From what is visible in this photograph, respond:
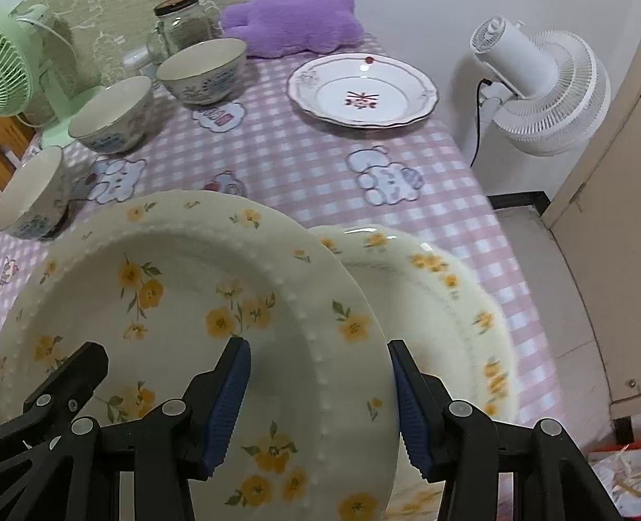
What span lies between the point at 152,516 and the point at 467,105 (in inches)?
34.85

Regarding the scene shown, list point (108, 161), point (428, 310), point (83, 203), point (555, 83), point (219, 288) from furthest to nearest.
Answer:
point (555, 83) > point (108, 161) > point (83, 203) > point (428, 310) > point (219, 288)

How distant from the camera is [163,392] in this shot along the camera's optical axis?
4.76 inches

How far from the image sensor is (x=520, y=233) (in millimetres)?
1100

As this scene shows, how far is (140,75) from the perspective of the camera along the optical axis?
1.293ft

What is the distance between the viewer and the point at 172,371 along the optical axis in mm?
126

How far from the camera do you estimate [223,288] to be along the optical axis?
5.28 inches

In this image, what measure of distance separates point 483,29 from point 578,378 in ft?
3.682

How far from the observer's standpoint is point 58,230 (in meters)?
0.294

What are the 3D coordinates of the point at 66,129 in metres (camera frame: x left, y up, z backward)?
(0.425, 0.223, -0.378)

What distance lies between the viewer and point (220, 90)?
1.118ft

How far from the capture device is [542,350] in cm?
20.8

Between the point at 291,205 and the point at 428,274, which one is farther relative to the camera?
the point at 291,205

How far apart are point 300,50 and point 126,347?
1.619ft

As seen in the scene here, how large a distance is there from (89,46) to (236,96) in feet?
1.208

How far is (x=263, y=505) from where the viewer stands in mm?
88

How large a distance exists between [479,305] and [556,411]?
0.120 m

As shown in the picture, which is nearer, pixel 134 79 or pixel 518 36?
pixel 134 79

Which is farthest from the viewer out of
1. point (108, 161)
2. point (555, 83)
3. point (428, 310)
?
point (555, 83)

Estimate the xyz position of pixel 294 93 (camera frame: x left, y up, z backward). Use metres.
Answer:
(0.028, 0.187, -0.324)

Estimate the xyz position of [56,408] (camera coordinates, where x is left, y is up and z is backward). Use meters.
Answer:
(0.090, -0.050, -0.072)

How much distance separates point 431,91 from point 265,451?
38.1 centimetres

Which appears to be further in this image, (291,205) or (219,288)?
(291,205)
